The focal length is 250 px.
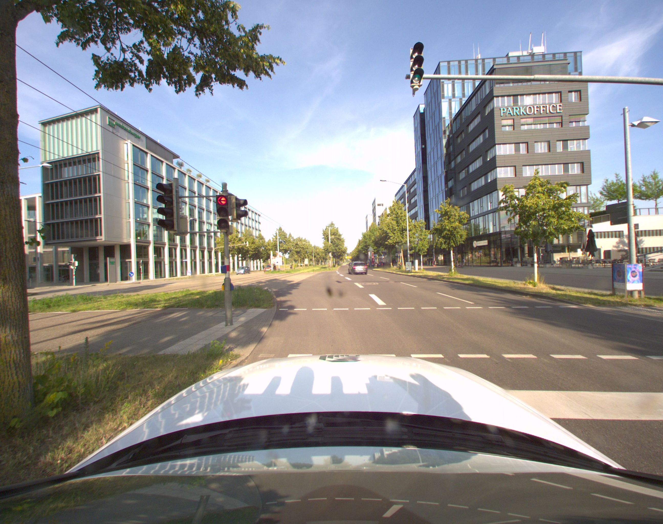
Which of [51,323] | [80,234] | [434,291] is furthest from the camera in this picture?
[80,234]

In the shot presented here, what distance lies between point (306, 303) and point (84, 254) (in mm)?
59937

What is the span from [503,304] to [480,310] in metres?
1.49

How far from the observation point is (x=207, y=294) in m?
12.1

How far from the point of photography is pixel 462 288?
1287cm

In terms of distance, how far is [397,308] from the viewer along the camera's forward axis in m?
7.94

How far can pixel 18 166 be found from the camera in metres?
2.19

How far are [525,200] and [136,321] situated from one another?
50.2ft

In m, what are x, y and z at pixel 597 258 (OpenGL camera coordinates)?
(32.33, 0.21, -30.65)

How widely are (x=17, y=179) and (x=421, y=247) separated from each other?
2893 cm

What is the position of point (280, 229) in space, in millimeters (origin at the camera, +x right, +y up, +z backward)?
(-13092, 7275, -58350)

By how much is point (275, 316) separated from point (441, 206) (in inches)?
701

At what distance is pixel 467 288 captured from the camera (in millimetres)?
13098

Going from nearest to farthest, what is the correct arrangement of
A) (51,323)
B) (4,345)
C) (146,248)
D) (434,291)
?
(4,345), (51,323), (434,291), (146,248)

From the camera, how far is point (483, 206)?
3942cm

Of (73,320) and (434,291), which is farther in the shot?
(434,291)

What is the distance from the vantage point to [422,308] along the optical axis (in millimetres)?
7720

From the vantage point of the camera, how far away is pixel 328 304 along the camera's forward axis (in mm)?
9005

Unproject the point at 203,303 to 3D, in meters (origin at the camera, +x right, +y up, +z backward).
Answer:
(-4.67, -1.49, -8.72)

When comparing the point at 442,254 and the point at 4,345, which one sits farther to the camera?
the point at 442,254

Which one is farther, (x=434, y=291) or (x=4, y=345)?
(x=434, y=291)

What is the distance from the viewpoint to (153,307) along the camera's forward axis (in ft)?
28.4

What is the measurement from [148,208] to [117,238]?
869cm
